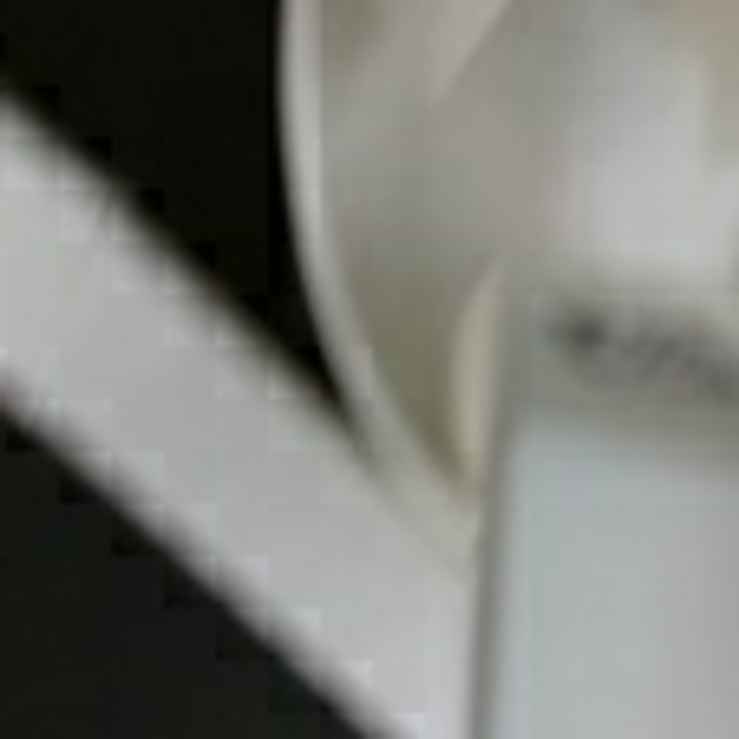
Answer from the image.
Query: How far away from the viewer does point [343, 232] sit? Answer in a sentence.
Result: In this image, the depth of point [343, 232] is roughly 180 mm.
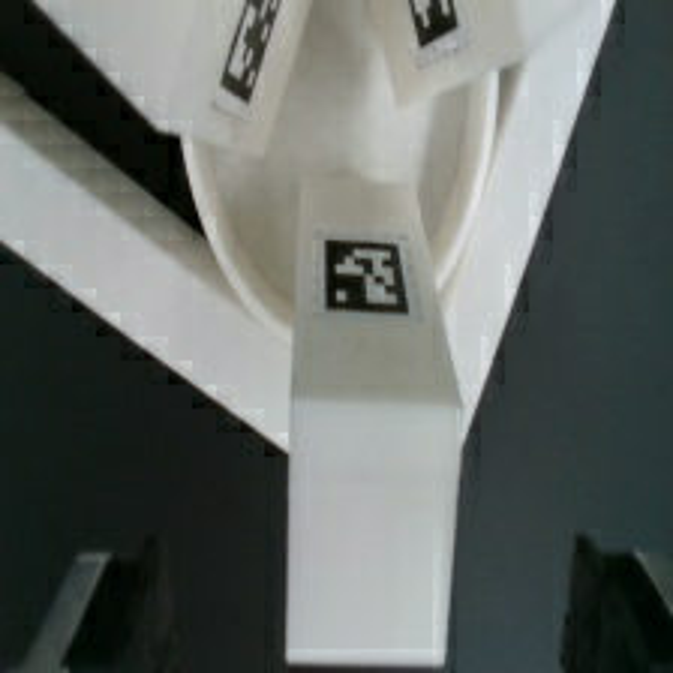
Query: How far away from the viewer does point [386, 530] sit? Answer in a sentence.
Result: In this image, the depth of point [386, 530] is roughly 100 mm.
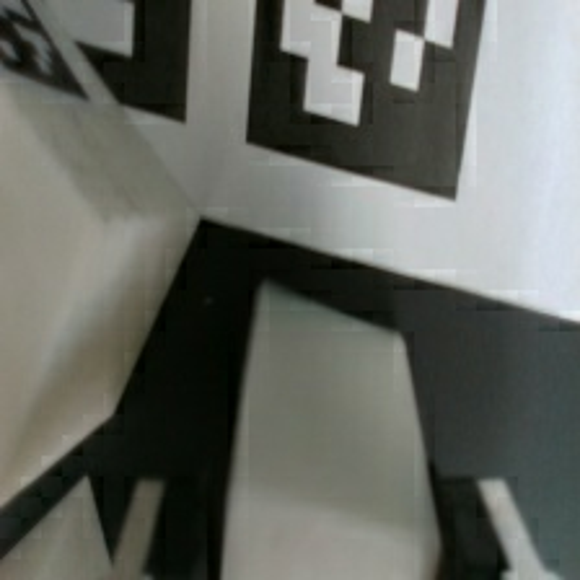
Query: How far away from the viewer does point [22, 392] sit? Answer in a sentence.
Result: In this image, the depth of point [22, 392] is roughly 62 mm.
